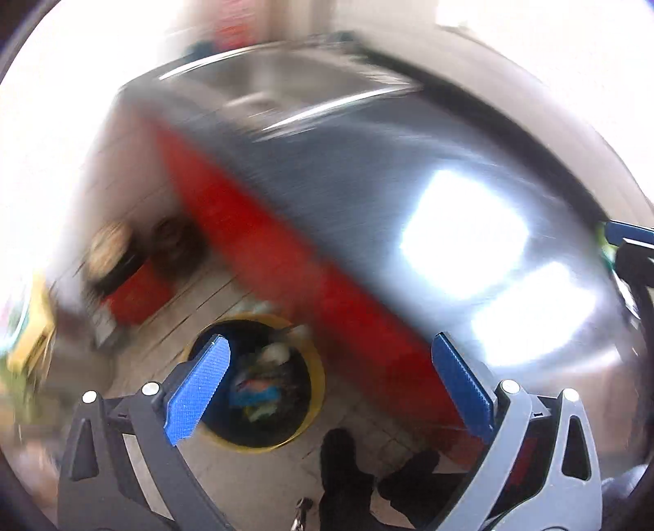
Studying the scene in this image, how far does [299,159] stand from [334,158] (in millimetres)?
37

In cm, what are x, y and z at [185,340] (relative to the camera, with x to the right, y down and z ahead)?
(-55.1, 28.8, 83.4)

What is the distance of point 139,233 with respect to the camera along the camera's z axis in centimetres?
83.1

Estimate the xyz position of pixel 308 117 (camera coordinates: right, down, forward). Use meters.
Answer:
(-0.024, -0.189, 0.277)

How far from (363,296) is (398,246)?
50 millimetres

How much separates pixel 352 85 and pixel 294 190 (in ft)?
1.337

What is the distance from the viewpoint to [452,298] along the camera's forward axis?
0.605 ft

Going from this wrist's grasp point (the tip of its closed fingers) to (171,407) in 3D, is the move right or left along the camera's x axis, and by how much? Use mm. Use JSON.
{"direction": "left", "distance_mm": 48}

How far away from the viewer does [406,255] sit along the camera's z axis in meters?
0.199

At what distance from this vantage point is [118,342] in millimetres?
712

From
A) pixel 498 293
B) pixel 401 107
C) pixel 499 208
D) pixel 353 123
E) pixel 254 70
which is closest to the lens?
pixel 498 293

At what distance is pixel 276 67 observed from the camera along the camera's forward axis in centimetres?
51.7

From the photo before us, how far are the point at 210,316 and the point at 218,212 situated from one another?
536 mm

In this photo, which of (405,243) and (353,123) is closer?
(405,243)

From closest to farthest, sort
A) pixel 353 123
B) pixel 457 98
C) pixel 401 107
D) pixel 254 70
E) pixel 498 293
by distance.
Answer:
pixel 498 293
pixel 353 123
pixel 401 107
pixel 457 98
pixel 254 70

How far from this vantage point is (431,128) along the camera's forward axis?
32.0cm

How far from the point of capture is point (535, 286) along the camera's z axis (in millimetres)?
203

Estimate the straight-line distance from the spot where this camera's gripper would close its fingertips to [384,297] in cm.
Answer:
6.9

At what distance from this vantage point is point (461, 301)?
18.4 cm

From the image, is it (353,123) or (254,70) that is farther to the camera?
(254,70)

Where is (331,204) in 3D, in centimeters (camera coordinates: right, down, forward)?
(0.4, -5.4, 21.5)

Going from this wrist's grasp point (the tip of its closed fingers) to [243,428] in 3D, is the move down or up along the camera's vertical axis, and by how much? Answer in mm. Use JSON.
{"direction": "down", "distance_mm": 319}

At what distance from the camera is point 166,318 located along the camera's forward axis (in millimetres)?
859

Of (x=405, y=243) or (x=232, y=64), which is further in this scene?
(x=232, y=64)

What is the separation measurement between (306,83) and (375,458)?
1.189 metres

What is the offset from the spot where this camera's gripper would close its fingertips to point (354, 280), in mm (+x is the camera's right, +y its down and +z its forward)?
(21, -24, 63)

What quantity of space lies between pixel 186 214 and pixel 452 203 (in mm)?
1006
